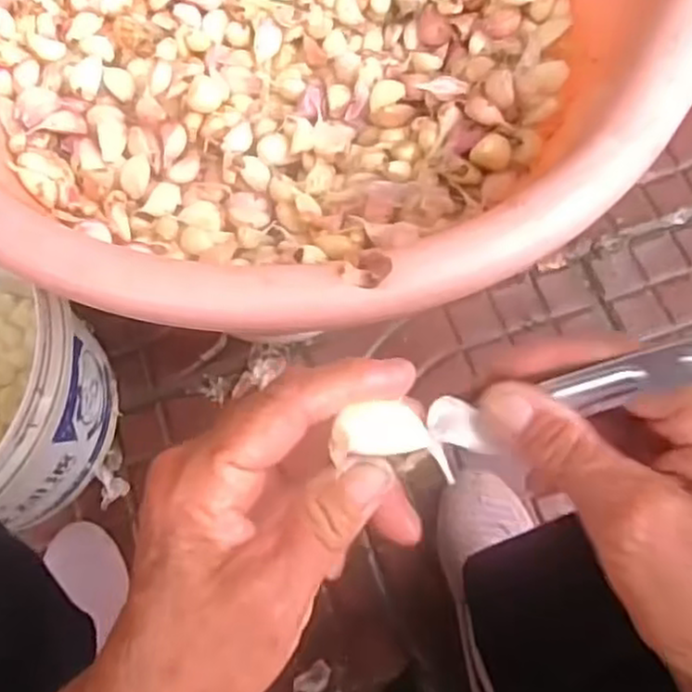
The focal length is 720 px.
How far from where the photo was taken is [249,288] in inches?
11.96

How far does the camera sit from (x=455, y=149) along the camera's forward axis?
44.4 cm

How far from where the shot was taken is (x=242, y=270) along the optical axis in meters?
0.303

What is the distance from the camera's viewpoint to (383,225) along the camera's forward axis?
0.431 meters

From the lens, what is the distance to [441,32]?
1.626ft

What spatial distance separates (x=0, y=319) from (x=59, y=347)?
0.759 ft

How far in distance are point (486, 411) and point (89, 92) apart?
1.173 feet

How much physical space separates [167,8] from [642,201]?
560 mm

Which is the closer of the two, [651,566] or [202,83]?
[651,566]

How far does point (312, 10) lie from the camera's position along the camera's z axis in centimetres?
49.9

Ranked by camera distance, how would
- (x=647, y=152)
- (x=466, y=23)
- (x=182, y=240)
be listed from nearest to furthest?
(x=647, y=152) < (x=182, y=240) < (x=466, y=23)

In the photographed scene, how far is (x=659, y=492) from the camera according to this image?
8.87 inches

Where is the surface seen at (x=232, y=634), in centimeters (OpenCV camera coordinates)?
(-3.3, 7.8, 20.7)

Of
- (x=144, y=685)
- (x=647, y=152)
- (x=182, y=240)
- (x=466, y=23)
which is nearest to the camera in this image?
(x=144, y=685)

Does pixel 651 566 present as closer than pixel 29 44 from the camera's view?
Yes

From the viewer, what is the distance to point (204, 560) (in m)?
0.212

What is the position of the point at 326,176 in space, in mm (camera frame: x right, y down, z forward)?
(-14, -113, 467)

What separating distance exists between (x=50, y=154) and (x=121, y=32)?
10.4cm

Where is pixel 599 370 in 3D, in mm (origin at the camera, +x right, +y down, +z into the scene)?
(79, 6, 242)

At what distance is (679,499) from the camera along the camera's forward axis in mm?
223

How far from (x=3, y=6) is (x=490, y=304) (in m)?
0.538

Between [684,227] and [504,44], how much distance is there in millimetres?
439
